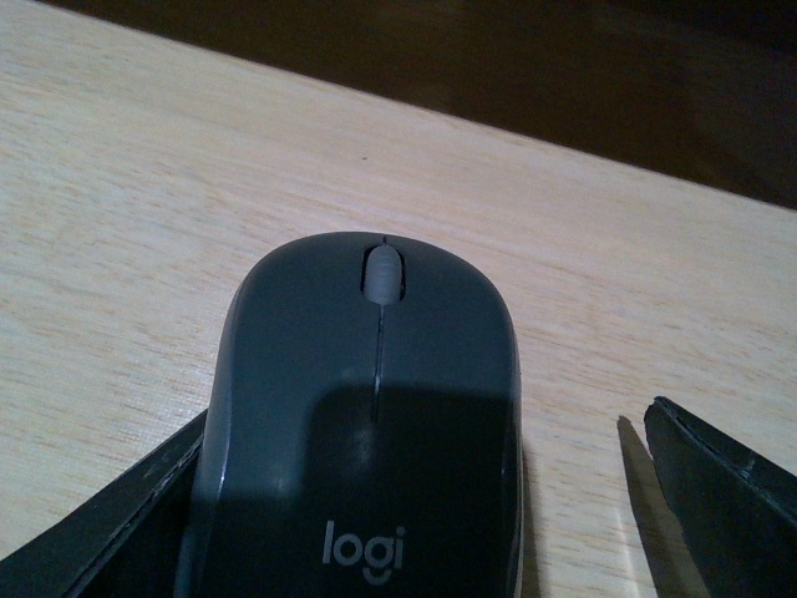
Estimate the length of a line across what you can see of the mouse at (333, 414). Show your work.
True span ≈ 5.0 cm
Opposite edges: (208, 414), (521, 414)
Span in the image = 521 − 208 = 313 px
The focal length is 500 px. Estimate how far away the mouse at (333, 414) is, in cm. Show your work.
Distance from the camera = focal length × true span ÷ span in the image = 500 × 5.0 ÷ 313 = 8.0 cm
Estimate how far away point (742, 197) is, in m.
0.150
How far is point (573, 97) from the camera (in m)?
0.160
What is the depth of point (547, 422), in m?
0.113
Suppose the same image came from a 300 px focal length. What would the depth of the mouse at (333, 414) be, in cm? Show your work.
Distance from the camera = focal length × true span ÷ span in the image = 300 × 5.0 ÷ 313 = 4.8 cm
